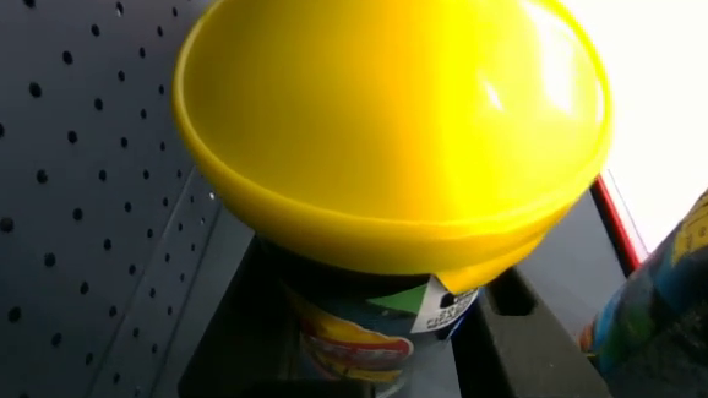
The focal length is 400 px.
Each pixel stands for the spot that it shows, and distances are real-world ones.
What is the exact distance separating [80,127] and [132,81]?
50 mm

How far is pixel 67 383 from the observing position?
0.175 m

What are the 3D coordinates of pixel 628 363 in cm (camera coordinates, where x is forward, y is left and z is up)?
(16.3, -11.1, -6.6)

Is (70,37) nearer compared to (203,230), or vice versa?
(70,37)

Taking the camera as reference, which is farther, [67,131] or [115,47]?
[115,47]

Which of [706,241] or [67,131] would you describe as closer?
[706,241]

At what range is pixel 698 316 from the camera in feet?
0.422

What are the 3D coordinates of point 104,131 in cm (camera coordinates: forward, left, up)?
(20.5, 13.0, 3.5)

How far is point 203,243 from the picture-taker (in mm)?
296

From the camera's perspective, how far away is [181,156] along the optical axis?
0.273 m

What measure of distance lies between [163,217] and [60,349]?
0.096m

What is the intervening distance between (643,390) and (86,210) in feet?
0.850

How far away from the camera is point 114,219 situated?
208 mm

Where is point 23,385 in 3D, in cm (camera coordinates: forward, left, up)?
(15.5, 13.3, -7.5)

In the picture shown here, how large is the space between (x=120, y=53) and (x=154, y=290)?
138mm

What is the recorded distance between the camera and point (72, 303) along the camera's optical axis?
179mm

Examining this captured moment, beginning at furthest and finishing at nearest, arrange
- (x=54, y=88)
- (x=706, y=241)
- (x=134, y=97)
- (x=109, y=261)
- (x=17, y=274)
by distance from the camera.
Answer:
1. (x=134, y=97)
2. (x=109, y=261)
3. (x=54, y=88)
4. (x=17, y=274)
5. (x=706, y=241)

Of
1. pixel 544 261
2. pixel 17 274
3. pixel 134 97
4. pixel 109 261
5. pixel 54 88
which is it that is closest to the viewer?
pixel 17 274

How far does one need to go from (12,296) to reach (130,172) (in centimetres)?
9.0

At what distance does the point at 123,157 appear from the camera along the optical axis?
0.714 ft

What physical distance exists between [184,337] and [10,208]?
132mm

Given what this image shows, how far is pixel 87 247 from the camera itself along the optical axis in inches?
7.46

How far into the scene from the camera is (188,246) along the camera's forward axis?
275 millimetres
